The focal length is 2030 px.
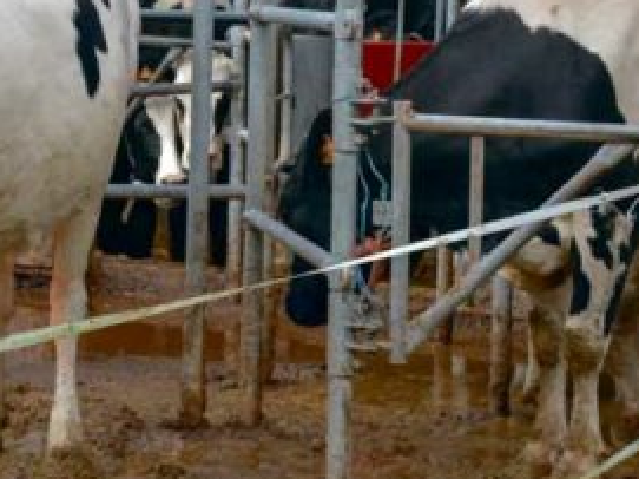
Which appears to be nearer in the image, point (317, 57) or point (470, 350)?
point (317, 57)

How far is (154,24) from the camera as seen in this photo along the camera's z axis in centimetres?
1454

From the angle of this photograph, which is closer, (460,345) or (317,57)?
(317,57)

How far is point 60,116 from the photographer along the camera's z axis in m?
7.28

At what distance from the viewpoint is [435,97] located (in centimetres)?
749

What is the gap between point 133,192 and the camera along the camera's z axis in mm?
8332

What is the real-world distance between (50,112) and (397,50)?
3.02 metres

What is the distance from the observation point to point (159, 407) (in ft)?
28.1

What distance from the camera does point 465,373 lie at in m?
9.55

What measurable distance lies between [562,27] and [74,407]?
229 centimetres

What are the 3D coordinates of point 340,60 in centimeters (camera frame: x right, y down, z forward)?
(6, -54, 618)

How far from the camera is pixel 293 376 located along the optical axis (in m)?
9.34

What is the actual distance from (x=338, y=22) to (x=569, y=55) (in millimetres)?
1571

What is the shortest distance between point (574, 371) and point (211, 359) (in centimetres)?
278

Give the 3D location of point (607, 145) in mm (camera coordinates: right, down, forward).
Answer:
(952, -315, 6807)

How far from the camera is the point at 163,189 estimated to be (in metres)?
8.25

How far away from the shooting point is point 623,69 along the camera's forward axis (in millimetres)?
7578

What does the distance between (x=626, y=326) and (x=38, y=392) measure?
247cm

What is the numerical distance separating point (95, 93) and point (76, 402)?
1.15m

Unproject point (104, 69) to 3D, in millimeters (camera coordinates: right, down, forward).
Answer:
(-813, -642, 7652)

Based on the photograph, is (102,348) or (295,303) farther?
(102,348)
